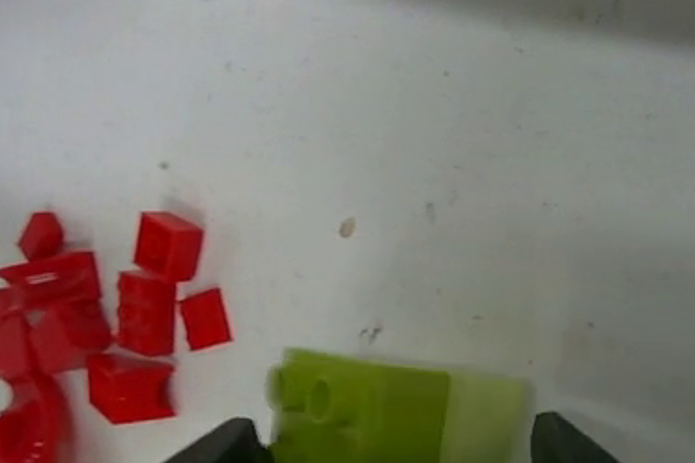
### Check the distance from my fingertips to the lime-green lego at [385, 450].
0.019 m

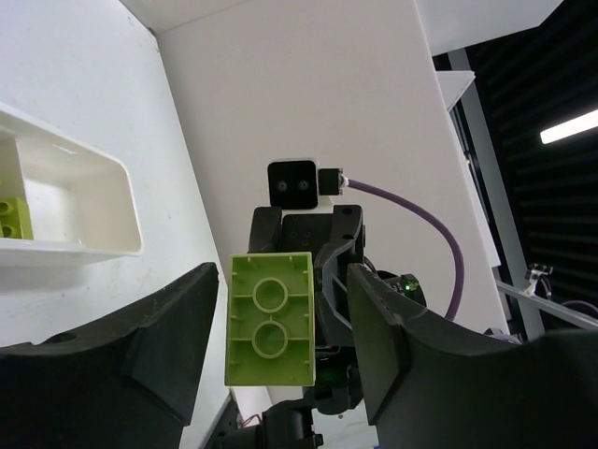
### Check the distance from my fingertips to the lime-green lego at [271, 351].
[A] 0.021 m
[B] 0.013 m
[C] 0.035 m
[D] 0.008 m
[C] 0.035 m

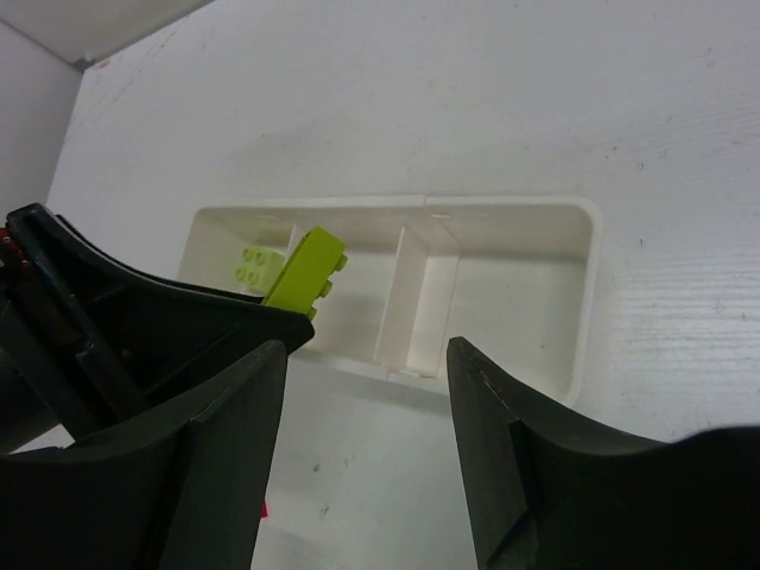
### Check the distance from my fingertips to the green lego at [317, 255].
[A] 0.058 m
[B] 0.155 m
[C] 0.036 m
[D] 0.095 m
[D] 0.095 m

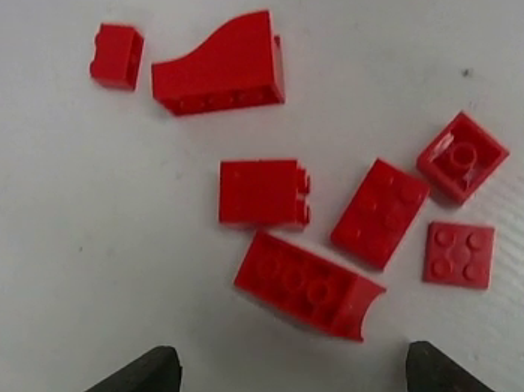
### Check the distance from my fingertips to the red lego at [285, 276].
0.021 m

